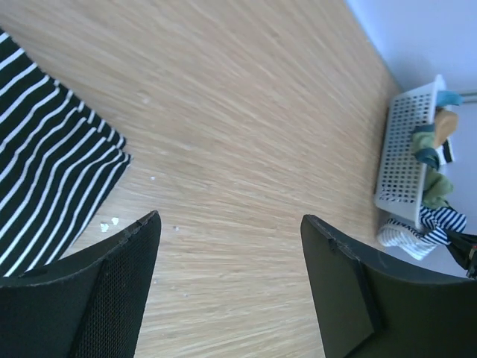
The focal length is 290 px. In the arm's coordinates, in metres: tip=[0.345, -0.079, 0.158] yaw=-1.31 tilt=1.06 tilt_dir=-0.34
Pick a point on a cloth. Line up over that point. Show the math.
Cloth: at (63, 159)
Going straight down, the gripper lands at: (112, 193)
Error right in the picture ≈ -0.041 m
Error up in the picture ≈ 0.029 m
Picture right, in the arm's axes = (cos(yaw), sin(yaw)) = (cos(-1.31), sin(-1.31)) = (0.258, -0.966)
Picture up, in the arm's axes = (-sin(yaw), cos(yaw)) = (0.966, 0.258)
Move = error right × picture right + error up × picture up = -0.041 × (0.258, -0.966) + 0.029 × (0.966, 0.258) = (0.017, 0.047) m
New position = tip + move = (0.345, -0.079) + (0.017, 0.047) = (0.362, -0.032) m
Length of the move = √(0.017² + 0.047²) = 0.050 m
Lined up already (within 0.02 m)? 0.050 ≥ 0.02, so no
